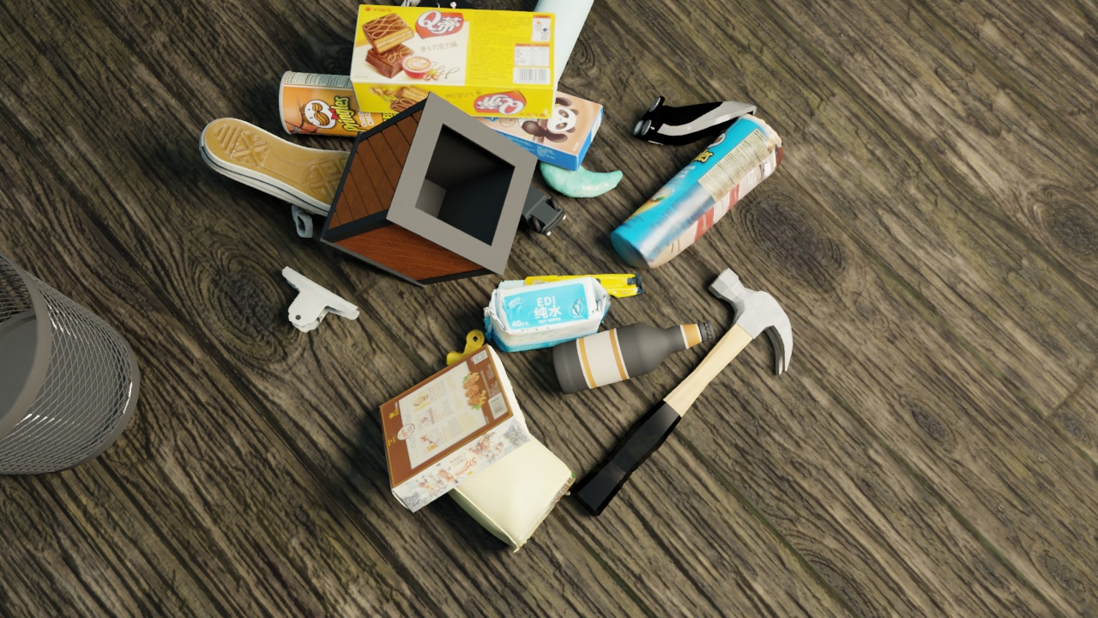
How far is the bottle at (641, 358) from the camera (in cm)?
89.1
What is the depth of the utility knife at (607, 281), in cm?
95.3
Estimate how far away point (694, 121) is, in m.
0.967
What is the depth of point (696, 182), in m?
0.914
